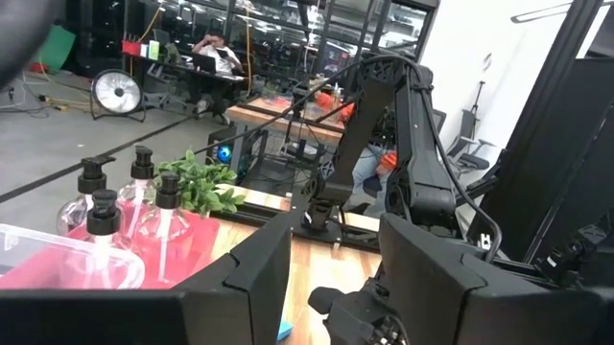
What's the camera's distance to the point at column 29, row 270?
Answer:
Approximately 0.31 m.
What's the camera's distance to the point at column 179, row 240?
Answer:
Approximately 0.42 m.
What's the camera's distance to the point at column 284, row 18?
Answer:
Approximately 3.75 m.
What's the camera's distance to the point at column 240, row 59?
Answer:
Approximately 3.82 m.
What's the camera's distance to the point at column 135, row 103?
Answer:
Approximately 3.56 m.
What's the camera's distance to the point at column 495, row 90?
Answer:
Approximately 3.66 m.
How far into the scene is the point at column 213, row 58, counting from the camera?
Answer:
Approximately 3.64 m.
